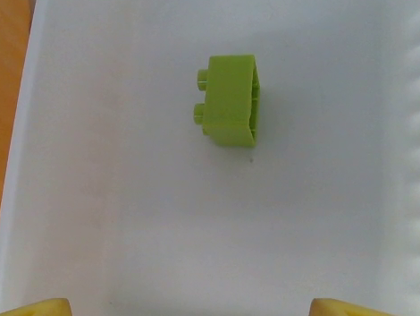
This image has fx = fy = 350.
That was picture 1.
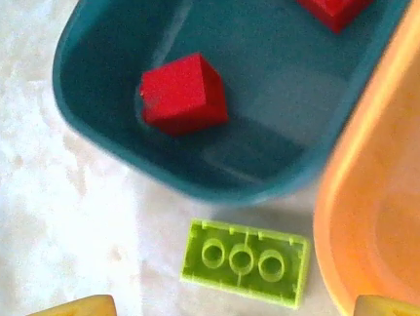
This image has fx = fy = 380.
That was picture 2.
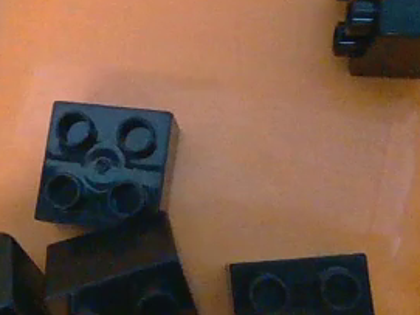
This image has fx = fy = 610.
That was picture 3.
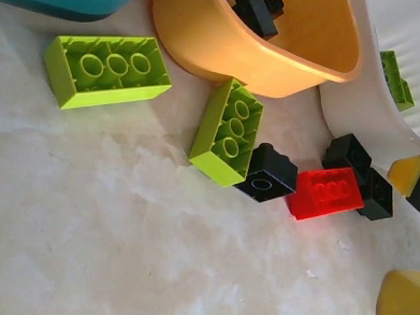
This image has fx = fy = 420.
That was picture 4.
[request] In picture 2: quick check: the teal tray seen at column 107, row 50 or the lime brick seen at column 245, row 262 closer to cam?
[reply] the lime brick
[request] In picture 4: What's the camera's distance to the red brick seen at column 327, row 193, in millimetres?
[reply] 315mm
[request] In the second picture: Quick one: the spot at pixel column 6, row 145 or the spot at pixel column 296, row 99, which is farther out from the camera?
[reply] the spot at pixel column 6, row 145
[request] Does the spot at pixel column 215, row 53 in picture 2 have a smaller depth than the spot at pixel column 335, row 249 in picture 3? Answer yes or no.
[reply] no
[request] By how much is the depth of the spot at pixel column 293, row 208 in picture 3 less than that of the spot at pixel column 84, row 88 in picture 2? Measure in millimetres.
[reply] 57mm
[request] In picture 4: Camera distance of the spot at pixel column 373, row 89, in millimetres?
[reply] 340mm
